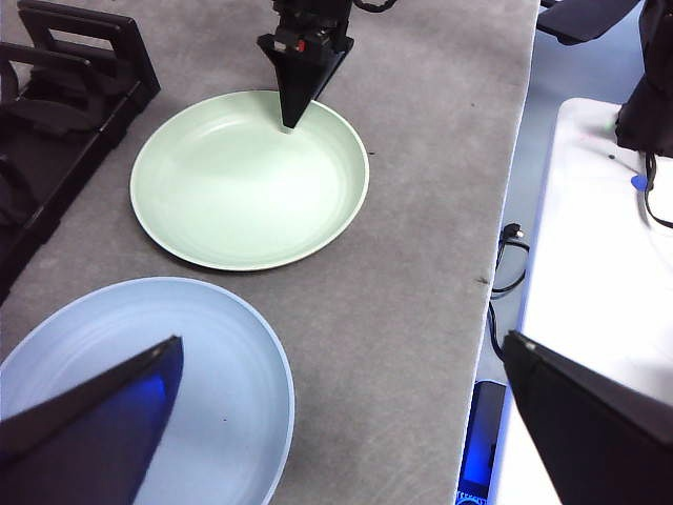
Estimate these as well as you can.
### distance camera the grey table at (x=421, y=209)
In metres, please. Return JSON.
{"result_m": 0.417}

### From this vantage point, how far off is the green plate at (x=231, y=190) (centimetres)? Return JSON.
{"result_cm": 42.2}

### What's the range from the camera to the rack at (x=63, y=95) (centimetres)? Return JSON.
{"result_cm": 46.0}

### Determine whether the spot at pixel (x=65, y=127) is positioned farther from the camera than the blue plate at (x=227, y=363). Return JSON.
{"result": true}

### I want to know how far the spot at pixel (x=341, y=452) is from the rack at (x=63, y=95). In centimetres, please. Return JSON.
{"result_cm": 41.5}

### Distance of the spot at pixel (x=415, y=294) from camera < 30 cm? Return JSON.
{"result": false}

